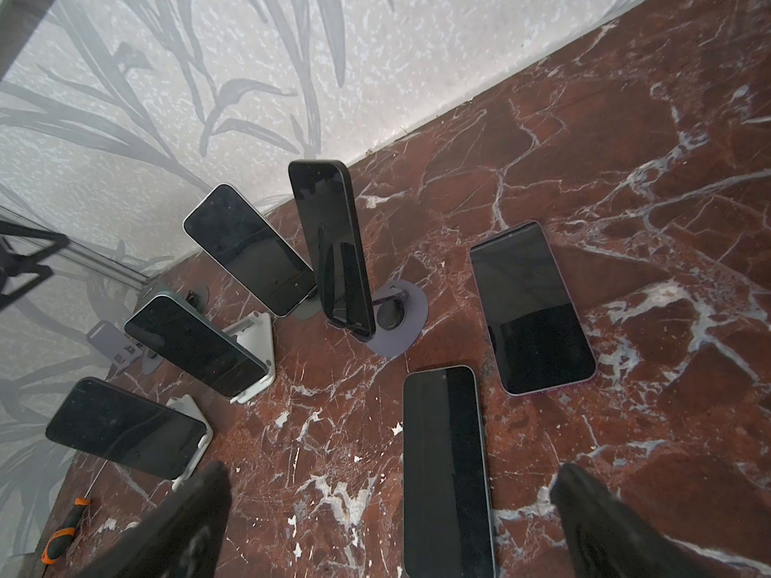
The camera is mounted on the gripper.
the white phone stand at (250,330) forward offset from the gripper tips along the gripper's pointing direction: 336 mm
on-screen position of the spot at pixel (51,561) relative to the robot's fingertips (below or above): below
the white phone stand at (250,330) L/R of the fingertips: left
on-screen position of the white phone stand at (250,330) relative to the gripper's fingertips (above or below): above
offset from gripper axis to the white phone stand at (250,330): 205 mm left / 170 mm down
